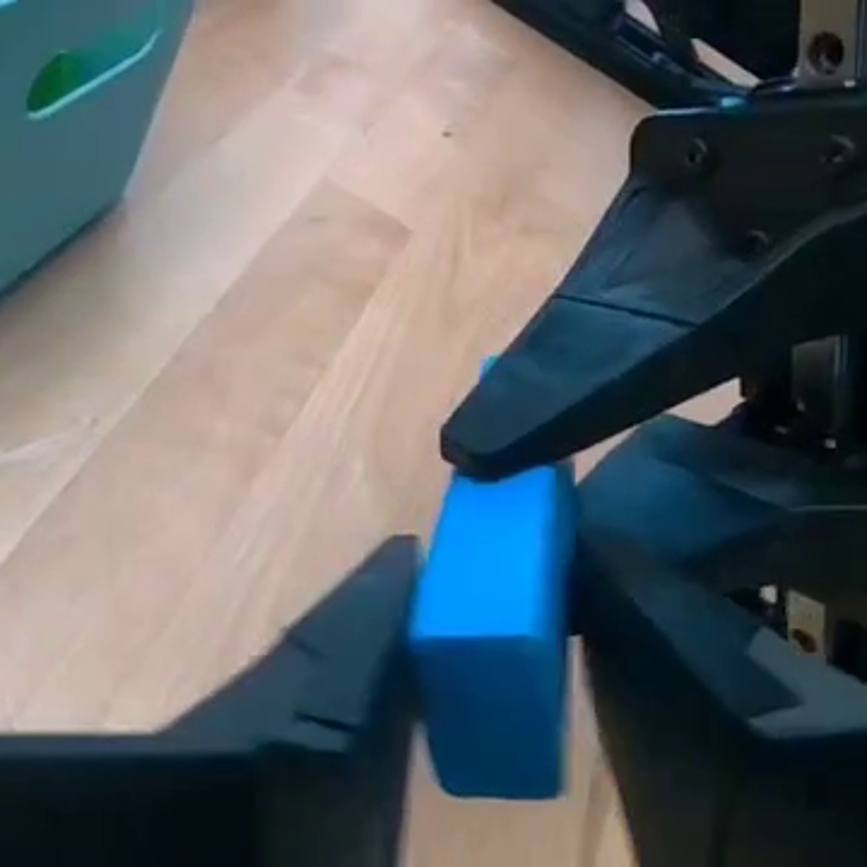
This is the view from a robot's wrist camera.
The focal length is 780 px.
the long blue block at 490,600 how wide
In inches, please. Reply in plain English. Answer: In reality, the long blue block at 490,600 is 0.6 inches wide.
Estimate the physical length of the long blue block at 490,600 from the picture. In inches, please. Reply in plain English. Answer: The overall length of the long blue block at 490,600 works out to 1.5 inches.
